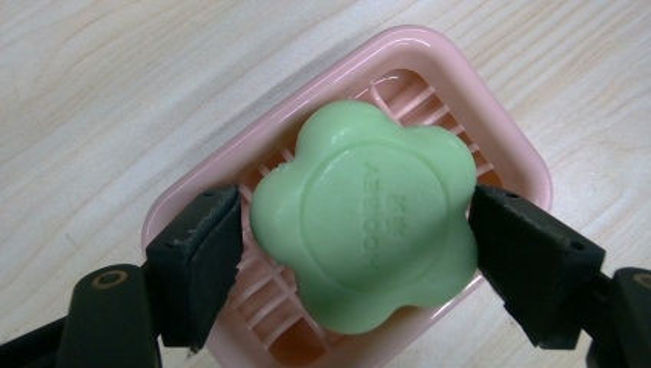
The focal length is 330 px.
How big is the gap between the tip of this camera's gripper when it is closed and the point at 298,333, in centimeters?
5.2

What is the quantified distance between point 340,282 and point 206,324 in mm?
30

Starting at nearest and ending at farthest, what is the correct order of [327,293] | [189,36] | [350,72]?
[327,293] → [350,72] → [189,36]

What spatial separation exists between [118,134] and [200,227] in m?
0.089

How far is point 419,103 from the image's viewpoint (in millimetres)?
126

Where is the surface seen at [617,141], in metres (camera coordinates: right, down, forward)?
(0.130, -0.019, 0.147)

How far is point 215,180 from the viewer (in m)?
0.109

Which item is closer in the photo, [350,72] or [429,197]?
[429,197]

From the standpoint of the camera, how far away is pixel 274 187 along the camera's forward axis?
0.246 ft

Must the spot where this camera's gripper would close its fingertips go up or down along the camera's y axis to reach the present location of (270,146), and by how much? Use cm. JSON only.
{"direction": "up", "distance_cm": 2.0}

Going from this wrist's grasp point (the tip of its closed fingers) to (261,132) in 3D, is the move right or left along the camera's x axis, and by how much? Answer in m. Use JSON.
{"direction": "left", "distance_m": 0.030}

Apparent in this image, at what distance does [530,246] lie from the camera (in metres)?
0.073

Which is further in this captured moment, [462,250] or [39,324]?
[39,324]

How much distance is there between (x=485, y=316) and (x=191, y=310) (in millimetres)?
123

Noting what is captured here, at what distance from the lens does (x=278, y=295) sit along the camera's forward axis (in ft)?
0.400

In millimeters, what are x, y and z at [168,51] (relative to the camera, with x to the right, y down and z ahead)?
(-65, -55, 136)

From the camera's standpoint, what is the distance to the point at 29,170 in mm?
131

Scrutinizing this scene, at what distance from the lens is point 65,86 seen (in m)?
0.133

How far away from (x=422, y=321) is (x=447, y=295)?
1.37 inches

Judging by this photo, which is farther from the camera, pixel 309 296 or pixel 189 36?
pixel 189 36

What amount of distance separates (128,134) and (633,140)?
21.7cm

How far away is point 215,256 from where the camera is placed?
0.249ft

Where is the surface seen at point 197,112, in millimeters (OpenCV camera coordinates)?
(-53, -29, 136)

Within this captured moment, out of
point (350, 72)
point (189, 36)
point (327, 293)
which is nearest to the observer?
point (327, 293)

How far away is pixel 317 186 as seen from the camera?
7.4 centimetres

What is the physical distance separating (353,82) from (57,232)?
0.422 ft

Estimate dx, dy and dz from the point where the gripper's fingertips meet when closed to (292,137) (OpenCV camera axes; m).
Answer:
(-0.021, -0.024, 0.001)
